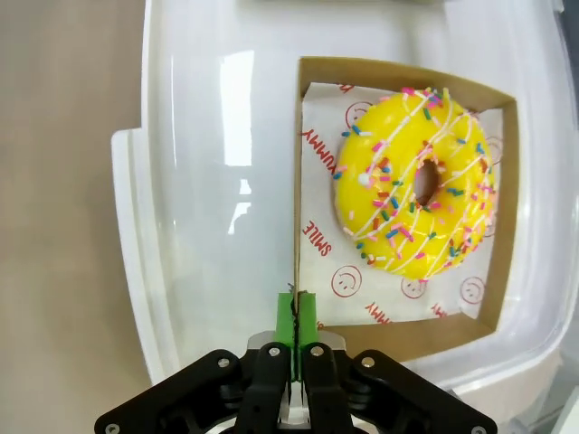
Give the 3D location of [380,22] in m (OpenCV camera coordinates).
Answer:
(0.052, -0.116, 0.158)

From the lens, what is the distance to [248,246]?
171mm

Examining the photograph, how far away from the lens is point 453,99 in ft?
0.51

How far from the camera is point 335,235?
0.565ft

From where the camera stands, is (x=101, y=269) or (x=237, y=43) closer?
(x=237, y=43)

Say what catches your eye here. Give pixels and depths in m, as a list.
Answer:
- cardboard tray (399, 340): 0.173 m
- yellow sprinkled donut (416, 185): 0.160 m

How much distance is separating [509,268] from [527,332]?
3.57 inches

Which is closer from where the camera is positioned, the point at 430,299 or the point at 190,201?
the point at 190,201

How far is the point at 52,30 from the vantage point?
0.15 metres

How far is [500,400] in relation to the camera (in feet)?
0.74

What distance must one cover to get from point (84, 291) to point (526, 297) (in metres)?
0.31

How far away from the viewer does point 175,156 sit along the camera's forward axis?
0.16 meters

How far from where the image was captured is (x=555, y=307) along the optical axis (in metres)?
0.20

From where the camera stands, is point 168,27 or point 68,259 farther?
point 68,259

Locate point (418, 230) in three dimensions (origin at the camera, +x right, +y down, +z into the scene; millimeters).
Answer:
(62, 3, 150)

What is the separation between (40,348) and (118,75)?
0.20m

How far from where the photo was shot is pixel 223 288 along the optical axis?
0.17 metres

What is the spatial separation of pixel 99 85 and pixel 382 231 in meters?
0.18
